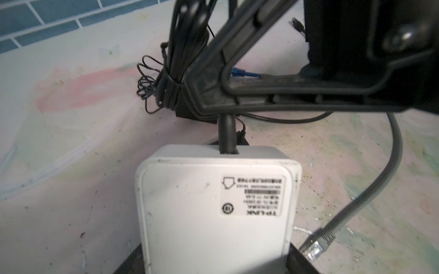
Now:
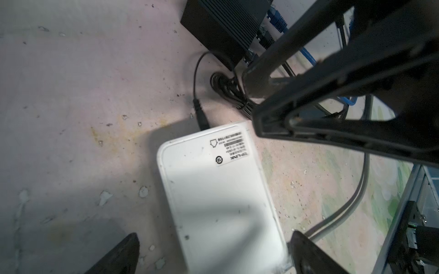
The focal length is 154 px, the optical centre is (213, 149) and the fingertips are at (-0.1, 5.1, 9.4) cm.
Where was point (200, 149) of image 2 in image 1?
[203, 185]
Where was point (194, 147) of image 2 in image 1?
[195, 179]
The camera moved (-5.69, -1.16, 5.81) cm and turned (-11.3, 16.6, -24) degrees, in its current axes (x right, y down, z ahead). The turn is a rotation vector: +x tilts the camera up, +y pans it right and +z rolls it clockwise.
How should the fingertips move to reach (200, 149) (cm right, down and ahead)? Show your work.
Same point in image 1: (203, 185)
Lens distortion: small
Without the rotation = (203, 185) rotated by (11.3, -16.6, 24) degrees = (149, 139)
Shift in x = 149 - 200 = -51 px
Pixels from centre = 149 - 213 = -64 px
Depth = (focal length · move right - pixels from centre · move ahead) / shift = (154 · (-5.69) - (-64) · 5.81) / (-51) = (-876.26 - (-371.84)) / (-51) = -504.42 / (-51) = 9.9 cm
Right of the camera = (x - centre x) · depth / focal length = (200 - 213) · 9.9 / 154 = -0.8 cm
Down from the camera = (y - centre y) · depth / focal length = (149 - 149) · 9.9 / 154 = 0.0 cm
From the fingertips = (right, down, depth) - fingertips = (-0.8, 0.0, 9.9) - (-0.1, 5.1, 9.4) = (-0.7, -5.1, 0.5) cm
Between the fingers? no
